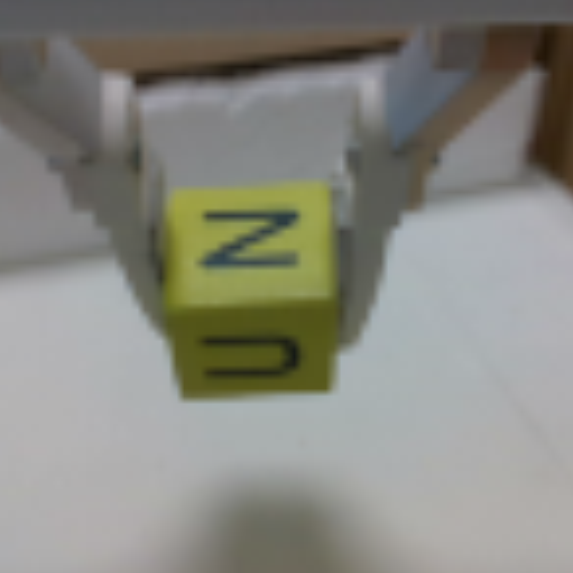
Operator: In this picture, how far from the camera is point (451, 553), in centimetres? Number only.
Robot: 20.5
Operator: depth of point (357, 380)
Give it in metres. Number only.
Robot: 0.252
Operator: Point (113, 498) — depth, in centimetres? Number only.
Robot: 21.6
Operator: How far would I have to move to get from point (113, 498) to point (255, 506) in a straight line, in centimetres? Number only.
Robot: 3.7
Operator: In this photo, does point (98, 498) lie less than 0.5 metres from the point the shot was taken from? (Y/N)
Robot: Y
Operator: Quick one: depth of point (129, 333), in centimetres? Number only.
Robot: 26.7
